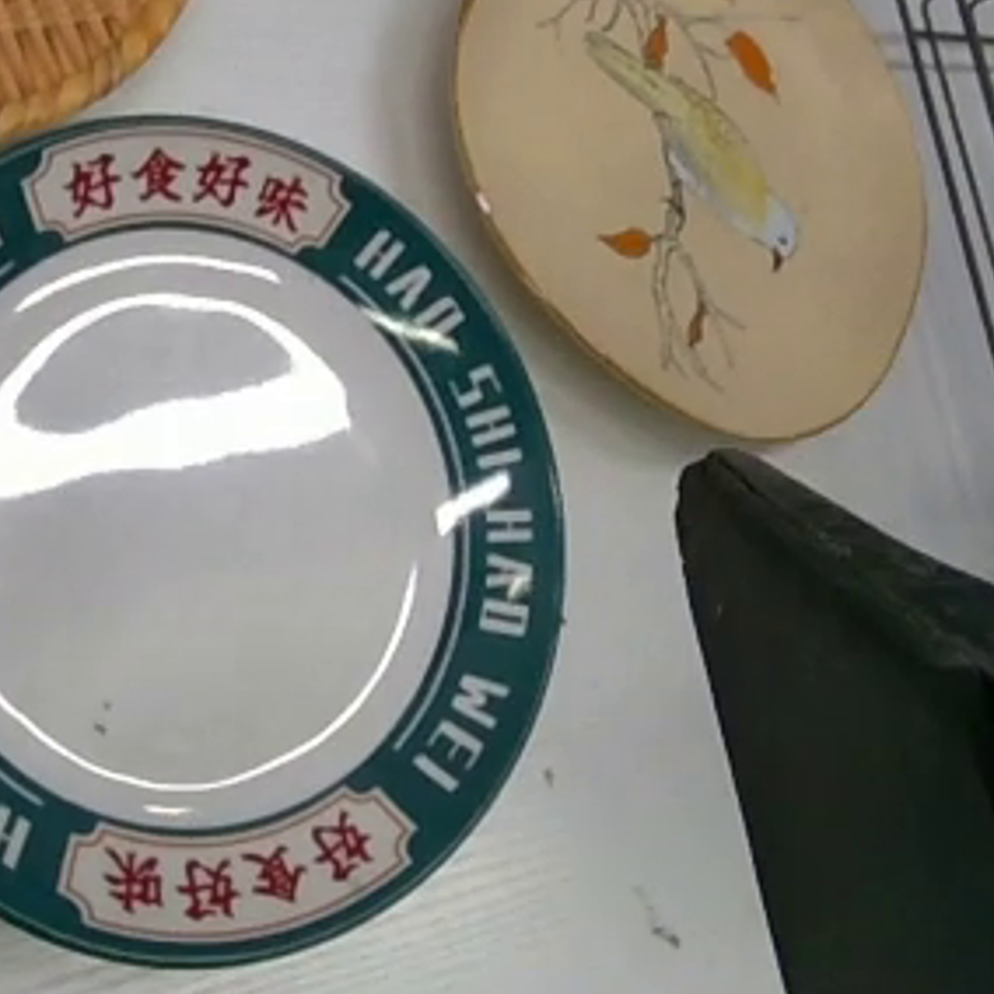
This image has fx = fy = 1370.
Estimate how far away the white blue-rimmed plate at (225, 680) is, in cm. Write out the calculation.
Physical size ≈ 19.8 cm
Edges: (78, 126), (301, 947)
Size in pixels = sqrt((301 - 78)^2 + (947 - 126)^2) = 851 px
Distance from the camera = focal length * physical size / size in pixels = 1370 * 19.8 / 851 = 31.9 cm
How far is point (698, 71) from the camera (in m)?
0.465
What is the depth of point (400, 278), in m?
0.375
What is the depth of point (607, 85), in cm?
44.2
